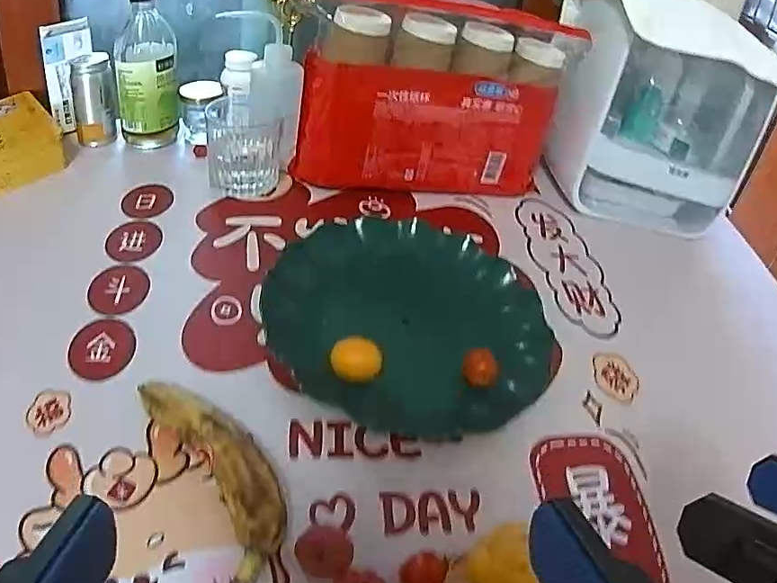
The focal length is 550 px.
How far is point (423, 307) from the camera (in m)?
0.467
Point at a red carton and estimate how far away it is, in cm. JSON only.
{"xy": [376, 126], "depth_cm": 52.0}
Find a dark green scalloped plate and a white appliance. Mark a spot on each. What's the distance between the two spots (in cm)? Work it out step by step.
Dark green scalloped plate: at (416, 289), depth ~ 48.1 cm
White appliance: at (661, 118), depth ~ 51.0 cm
Gap across the image ~ 38.1 cm
Depth gap = 51.0 - 48.1 = 2.9 cm
Distance = sqrt(gap across the image**2 + depth gap**2) = sqrt(38.1**2 + 2.9**2) = 38.2 cm
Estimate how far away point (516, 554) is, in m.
0.283
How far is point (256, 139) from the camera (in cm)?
51.7
